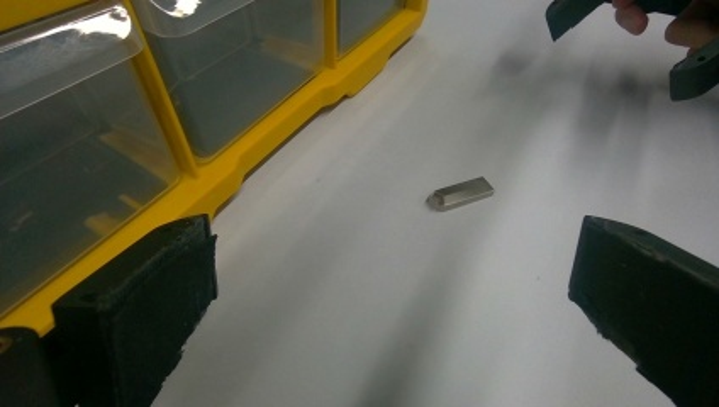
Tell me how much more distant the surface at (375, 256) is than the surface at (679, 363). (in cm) 12.1 cm
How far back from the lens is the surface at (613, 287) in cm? 7.3 cm
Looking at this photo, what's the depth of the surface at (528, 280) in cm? 18.0 cm
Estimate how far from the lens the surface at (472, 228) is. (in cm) 19.9 cm
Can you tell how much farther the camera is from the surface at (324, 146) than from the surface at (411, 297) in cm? 6.4 cm
